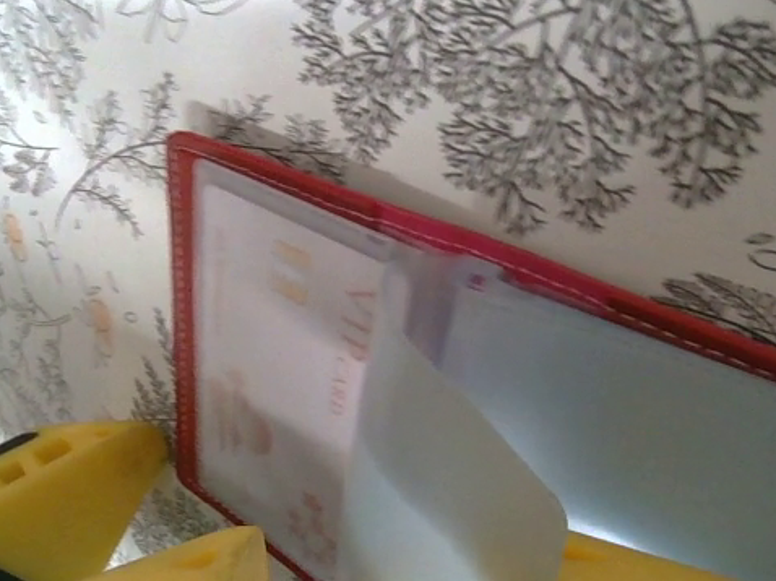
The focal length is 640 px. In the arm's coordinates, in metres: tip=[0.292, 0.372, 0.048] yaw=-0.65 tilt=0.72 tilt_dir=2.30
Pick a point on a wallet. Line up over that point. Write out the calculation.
Wallet: at (335, 380)
Spot straight below the gripper: (416, 528)
Offset right in the image ≈ -0.035 m
Offset up in the image ≈ 0.010 m
Image right, in the arm's axes = (cos(yaw), sin(yaw)) = (cos(-0.65), sin(-0.65)) = (0.796, -0.605)
Image up, in the arm's axes = (-sin(yaw), cos(yaw)) = (0.605, 0.796)
Move = offset right × image right + offset up × image up = -0.035 × (0.796, -0.605) + 0.010 × (0.605, 0.796) = (-0.022, 0.029) m
Goal = tip + move = (0.292, 0.372) + (-0.022, 0.029) = (0.270, 0.401) m
Length of the move = √((-0.022)² + 0.029²) = 0.036 m
Lined up to begin with (within 0.02 m)? 0.036 ≥ 0.02, so no
